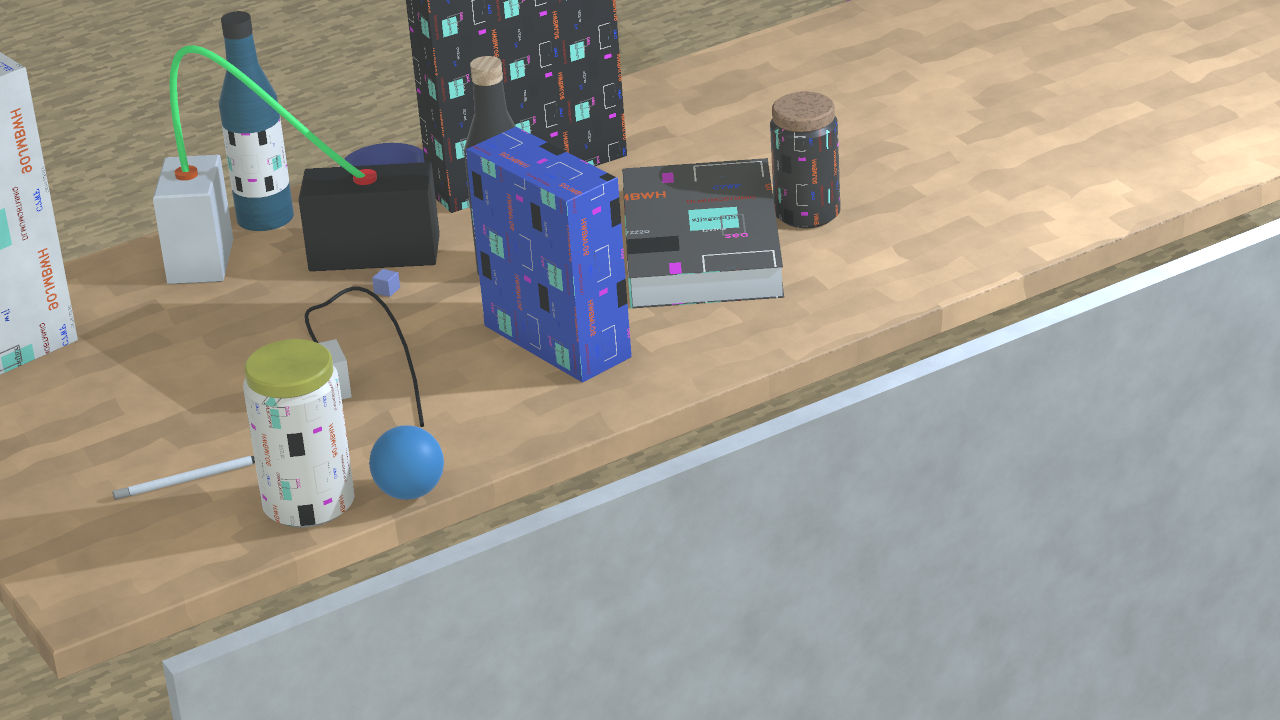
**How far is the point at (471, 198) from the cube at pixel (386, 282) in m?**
0.17

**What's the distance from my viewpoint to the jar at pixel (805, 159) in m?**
3.08

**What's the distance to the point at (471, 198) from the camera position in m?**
2.93

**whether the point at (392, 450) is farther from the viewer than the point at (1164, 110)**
no

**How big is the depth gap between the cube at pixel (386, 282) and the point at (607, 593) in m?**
0.63

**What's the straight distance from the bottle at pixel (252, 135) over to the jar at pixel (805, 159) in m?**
0.56

